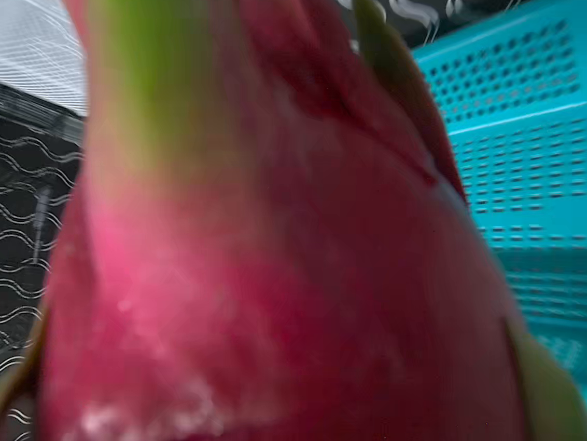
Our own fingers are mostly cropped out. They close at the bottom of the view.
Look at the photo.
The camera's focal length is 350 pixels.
**In the wrist-mounted camera's frame, is an up or a down shift needed to point at the teal perforated basket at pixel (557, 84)?**
up

**Left or right: where is the teal perforated basket relative to the jaws?**
right

**how far in front of the tool tip is the teal perforated basket, along the approach
A rough figure will do. Don't use digits.**
twenty-eight centimetres

